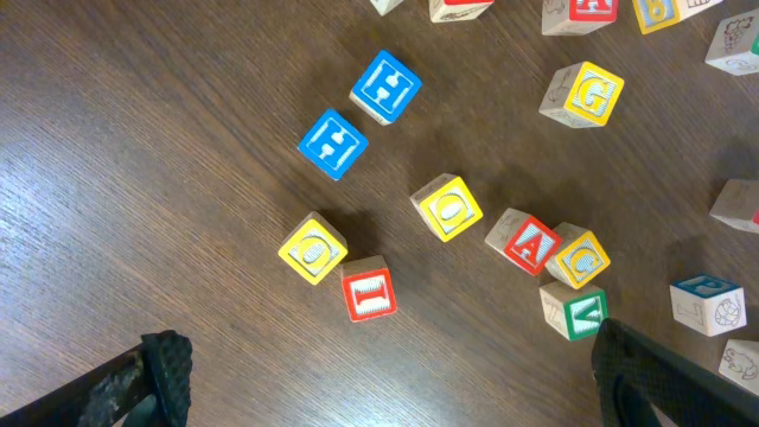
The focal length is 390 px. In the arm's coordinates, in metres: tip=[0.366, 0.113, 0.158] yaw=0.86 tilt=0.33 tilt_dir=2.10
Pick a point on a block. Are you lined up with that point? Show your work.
Block: at (314, 248)
Where the gripper would land: (350, 229)
Gap right in the picture ≈ -0.022 m
Gap up in the picture ≈ -0.006 m
Picture right, in the arm's axes = (cos(yaw), sin(yaw)) = (cos(0.86), sin(0.86)) = (0.652, 0.758)
Picture up, in the arm's axes = (-sin(yaw), cos(yaw)) = (-0.758, 0.652)
Move = gap right × picture right + gap up × picture up = -0.022 × (0.652, 0.758) + (-0.006) × (-0.758, 0.652) = (-0.010, -0.021) m
Goal = tip + move = (0.366, 0.113) + (-0.010, -0.021) = (0.356, 0.092) m
Distance to move = √((-0.010)² + (-0.021)²) = 0.023 m
Lined up (within 0.02 m)? 0.023 ≥ 0.02, so no
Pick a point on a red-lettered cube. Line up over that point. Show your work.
Red-lettered cube: at (520, 236)
Where the gripper would land: (350, 229)
Gap right in the picture ≈ 0.106 m
Gap up in the picture ≈ 0.000 m
Picture right, in the arm's axes = (cos(yaw), sin(yaw)) = (cos(0.86), sin(0.86)) = (0.652, 0.758)
Picture up, in the arm's axes = (-sin(yaw), cos(yaw)) = (-0.758, 0.652)
Move = gap right × picture right + gap up × picture up = 0.106 × (0.652, 0.758) + 0.000 × (-0.758, 0.652) = (0.069, 0.080) m
Goal = tip + move = (0.366, 0.113) + (0.069, 0.080) = (0.435, 0.193) m
Distance to move = √(0.069² + 0.080²) = 0.106 m
Lined up before moving (within 0.02 m)? 0.106 ≥ 0.02, so no
